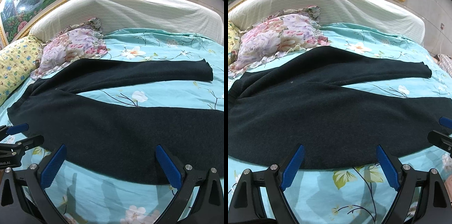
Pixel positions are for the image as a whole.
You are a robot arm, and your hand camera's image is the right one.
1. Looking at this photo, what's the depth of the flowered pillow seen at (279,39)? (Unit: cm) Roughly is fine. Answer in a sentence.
The range from the camera to the flowered pillow seen at (279,39) is 30 centimetres.
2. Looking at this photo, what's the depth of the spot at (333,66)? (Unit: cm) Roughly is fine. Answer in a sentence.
The range from the camera to the spot at (333,66) is 25 centimetres.
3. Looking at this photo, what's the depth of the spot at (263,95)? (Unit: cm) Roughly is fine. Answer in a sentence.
The range from the camera to the spot at (263,95) is 18 centimetres.
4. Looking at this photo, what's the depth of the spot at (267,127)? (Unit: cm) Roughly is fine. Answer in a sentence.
The range from the camera to the spot at (267,127) is 14 centimetres.
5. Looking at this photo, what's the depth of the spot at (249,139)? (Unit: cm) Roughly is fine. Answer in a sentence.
The range from the camera to the spot at (249,139) is 12 centimetres.
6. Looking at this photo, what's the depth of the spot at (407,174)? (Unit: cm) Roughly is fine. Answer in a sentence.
The range from the camera to the spot at (407,174) is 6 centimetres.
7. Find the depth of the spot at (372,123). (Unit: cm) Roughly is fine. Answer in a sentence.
From the viewpoint of this photo, the spot at (372,123) is 15 centimetres away.
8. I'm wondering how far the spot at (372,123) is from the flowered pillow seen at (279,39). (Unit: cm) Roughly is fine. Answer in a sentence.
The 3D distance between the flowered pillow seen at (279,39) and the spot at (372,123) comes to 44 centimetres.
